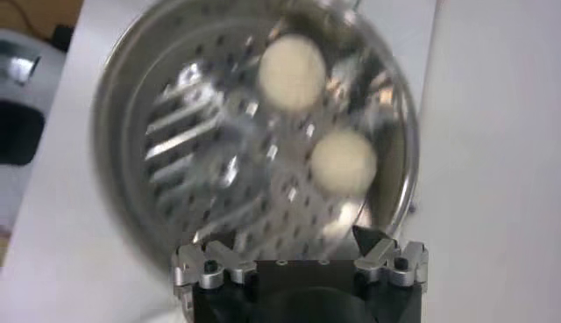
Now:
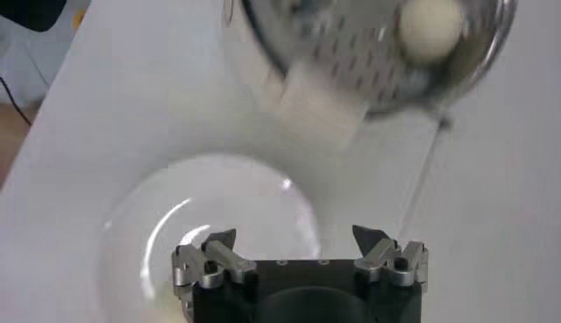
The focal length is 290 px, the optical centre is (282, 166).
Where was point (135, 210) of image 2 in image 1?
out of view
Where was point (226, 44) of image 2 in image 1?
hidden
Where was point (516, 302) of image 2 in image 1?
out of view
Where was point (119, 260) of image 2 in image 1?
out of view
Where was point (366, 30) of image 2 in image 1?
[276, 188]
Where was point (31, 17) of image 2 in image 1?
[13, 155]
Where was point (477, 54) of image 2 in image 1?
[389, 202]
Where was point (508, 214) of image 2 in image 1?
[501, 288]
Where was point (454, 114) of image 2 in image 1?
[418, 193]
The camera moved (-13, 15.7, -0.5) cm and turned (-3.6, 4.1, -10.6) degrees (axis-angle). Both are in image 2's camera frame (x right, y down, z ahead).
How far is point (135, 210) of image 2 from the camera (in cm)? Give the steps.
In image 1: out of view, so can't triangulate
Estimated depth: about 37.7 cm
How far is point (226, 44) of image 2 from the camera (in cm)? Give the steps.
In image 1: hidden, so can't triangulate
Estimated depth: about 42.0 cm
